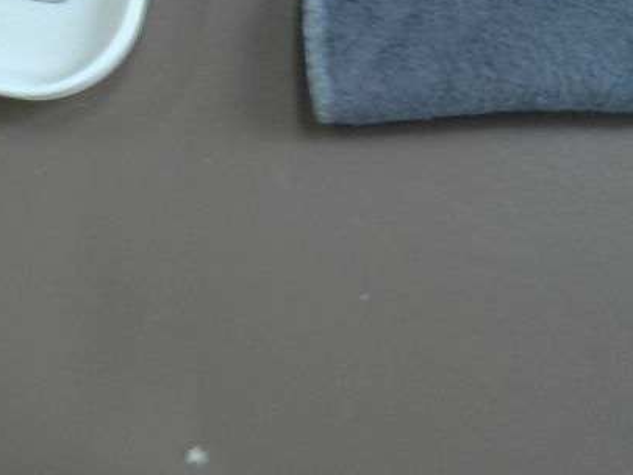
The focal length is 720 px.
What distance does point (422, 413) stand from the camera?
21.2 centimetres

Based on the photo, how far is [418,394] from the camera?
0.213m

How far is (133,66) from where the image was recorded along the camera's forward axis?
0.237 metres

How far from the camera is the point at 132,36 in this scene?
0.751 ft

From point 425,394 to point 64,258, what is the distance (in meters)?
0.121

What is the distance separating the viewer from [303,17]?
233 millimetres

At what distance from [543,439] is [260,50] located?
14.7 centimetres

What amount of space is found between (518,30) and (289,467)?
5.73 inches

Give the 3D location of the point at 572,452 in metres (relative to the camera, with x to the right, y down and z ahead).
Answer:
(0.073, 0.061, 0.206)

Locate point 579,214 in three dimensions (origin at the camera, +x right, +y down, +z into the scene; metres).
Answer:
(0.078, -0.007, 0.215)

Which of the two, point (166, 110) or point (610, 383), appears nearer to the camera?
point (610, 383)

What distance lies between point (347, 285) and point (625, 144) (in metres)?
0.093

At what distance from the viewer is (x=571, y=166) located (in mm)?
218

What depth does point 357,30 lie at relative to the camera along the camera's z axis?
8.55 inches

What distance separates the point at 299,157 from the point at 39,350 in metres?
0.102

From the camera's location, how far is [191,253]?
0.226 m

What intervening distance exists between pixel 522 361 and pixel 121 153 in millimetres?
140

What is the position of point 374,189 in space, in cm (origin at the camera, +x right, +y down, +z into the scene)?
(1.8, -1.5, 22.3)

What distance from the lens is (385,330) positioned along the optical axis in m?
0.216
